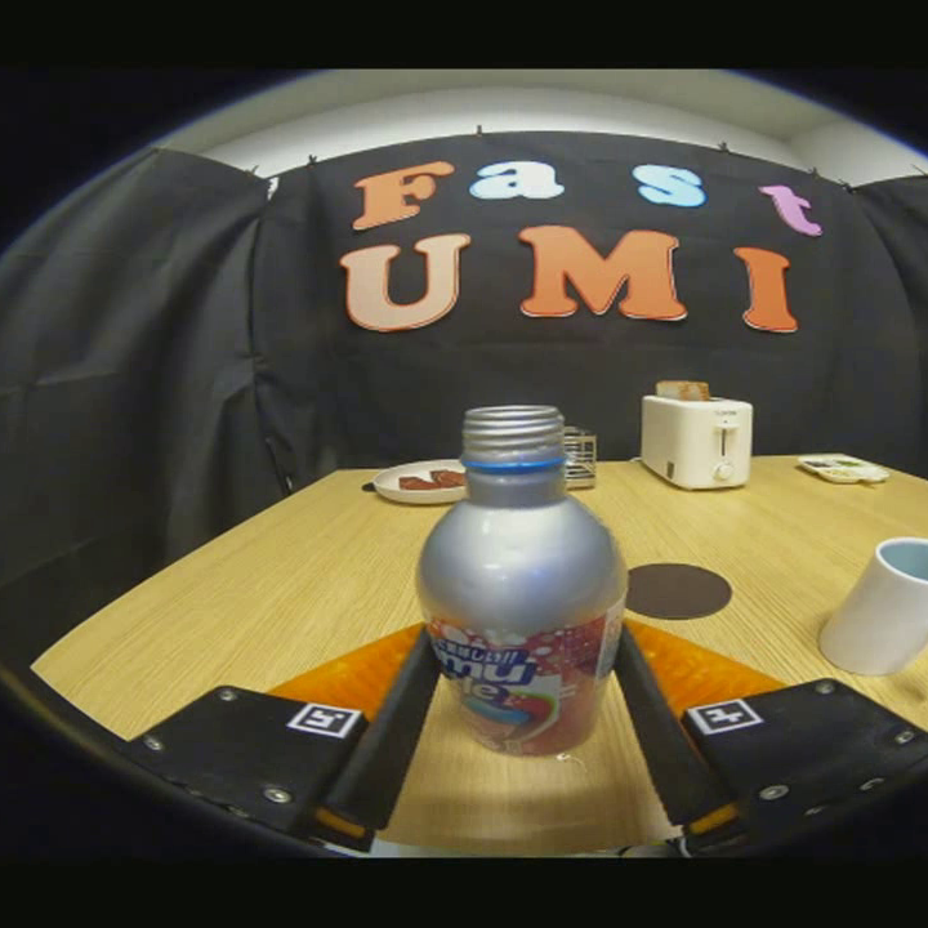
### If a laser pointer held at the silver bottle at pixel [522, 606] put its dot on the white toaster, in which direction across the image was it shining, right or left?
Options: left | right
right

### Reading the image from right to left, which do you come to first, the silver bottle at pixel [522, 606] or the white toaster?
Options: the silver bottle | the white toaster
the white toaster

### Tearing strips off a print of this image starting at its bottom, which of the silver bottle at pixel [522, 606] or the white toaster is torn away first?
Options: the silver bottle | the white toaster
the silver bottle

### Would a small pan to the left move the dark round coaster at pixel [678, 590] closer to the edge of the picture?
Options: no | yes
yes

